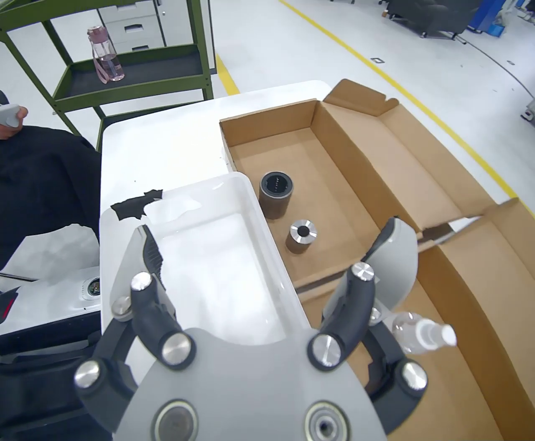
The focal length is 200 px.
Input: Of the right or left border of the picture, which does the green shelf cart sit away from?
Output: Right.
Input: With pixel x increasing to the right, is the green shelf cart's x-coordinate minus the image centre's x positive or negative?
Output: Negative.
